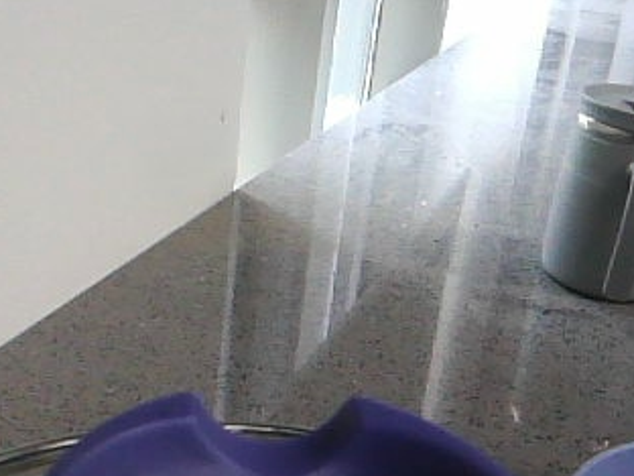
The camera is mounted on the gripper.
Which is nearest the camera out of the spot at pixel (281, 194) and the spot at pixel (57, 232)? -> Should be the spot at pixel (57, 232).
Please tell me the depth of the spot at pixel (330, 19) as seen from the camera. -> Maybe 1.547 m.
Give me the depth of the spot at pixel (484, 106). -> Roughly 1.065 m from the viewpoint.
